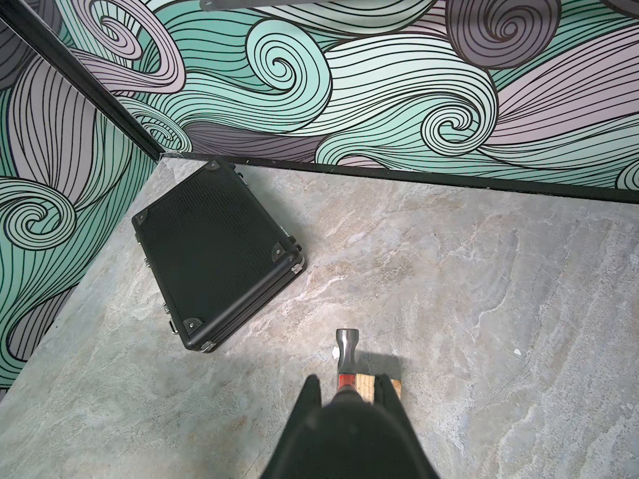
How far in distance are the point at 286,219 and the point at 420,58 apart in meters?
0.335

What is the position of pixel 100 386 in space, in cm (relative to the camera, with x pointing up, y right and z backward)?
(-22.5, -35.8, -48.0)

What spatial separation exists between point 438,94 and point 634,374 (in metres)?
0.436

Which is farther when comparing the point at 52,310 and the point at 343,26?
the point at 52,310

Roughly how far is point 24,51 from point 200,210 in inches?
16.10

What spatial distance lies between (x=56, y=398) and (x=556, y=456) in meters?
0.738

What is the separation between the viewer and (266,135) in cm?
59.0

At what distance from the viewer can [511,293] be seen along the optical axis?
0.379m

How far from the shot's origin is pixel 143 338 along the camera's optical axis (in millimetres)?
499

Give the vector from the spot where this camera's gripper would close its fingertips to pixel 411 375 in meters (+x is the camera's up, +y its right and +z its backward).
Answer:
(-0.126, 0.120, -0.271)

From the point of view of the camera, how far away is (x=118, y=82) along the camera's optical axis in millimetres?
606

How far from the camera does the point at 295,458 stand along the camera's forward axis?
0.063 metres

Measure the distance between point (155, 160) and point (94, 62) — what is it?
0.229 metres

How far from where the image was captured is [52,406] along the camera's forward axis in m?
0.485

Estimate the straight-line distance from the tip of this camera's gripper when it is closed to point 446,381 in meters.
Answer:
0.332

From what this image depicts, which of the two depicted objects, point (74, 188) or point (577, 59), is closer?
point (577, 59)

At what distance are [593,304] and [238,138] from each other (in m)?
0.703

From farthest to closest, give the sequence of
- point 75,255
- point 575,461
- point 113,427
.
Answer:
1. point 75,255
2. point 113,427
3. point 575,461

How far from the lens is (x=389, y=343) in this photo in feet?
1.284

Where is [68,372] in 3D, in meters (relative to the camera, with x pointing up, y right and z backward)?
(-0.213, -0.429, -0.507)

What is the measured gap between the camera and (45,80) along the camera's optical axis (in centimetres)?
56.2

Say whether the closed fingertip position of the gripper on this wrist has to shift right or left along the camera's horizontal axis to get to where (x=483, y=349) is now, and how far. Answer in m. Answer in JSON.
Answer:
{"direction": "right", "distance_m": 0.221}

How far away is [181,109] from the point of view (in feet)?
2.002

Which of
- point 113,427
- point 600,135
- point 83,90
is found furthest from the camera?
point 83,90

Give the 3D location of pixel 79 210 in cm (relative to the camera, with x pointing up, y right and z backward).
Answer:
(6.0, -52.4, -64.3)

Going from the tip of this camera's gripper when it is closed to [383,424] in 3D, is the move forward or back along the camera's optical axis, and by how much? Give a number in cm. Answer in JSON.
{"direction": "back", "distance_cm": 2.5}

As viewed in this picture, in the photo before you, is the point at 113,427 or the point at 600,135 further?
the point at 113,427
